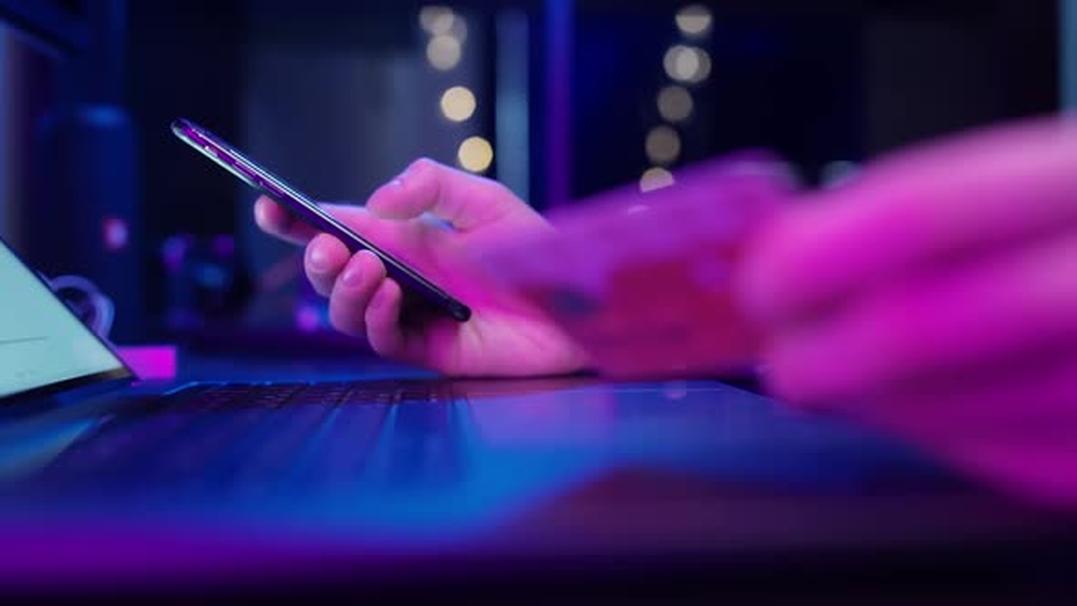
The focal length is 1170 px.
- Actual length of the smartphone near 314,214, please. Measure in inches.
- 5.6 in
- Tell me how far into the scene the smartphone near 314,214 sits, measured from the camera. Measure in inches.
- 18.9 in
